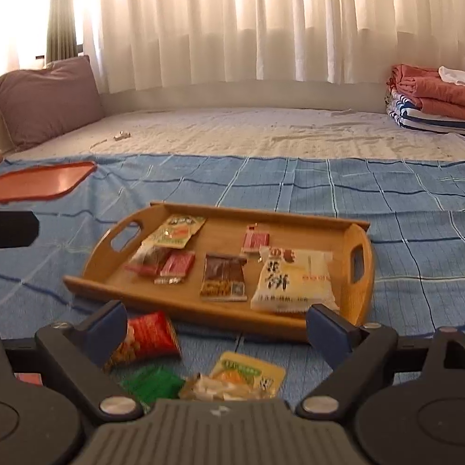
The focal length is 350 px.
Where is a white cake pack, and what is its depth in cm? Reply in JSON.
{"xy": [293, 282], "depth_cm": 37.7}
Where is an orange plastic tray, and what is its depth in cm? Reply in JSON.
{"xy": [34, 182], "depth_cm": 86.9}
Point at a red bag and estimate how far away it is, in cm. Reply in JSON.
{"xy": [146, 338], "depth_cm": 31.8}
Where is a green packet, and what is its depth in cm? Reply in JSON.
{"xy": [153, 384], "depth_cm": 27.9}
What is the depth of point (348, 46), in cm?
139.7
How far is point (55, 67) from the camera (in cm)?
146.3
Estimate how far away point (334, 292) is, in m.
0.393
